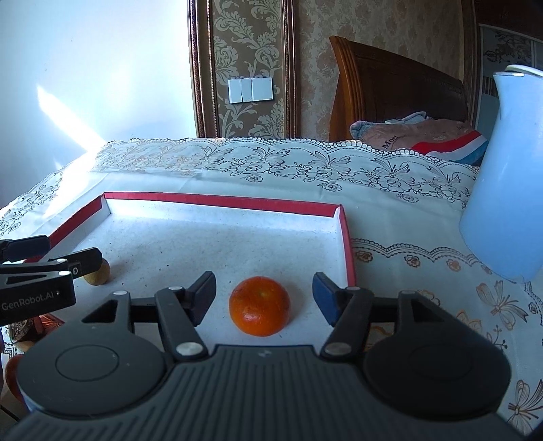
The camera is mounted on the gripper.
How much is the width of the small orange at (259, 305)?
approx. 4.1 centimeters
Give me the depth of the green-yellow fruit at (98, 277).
approx. 19.9 centimeters
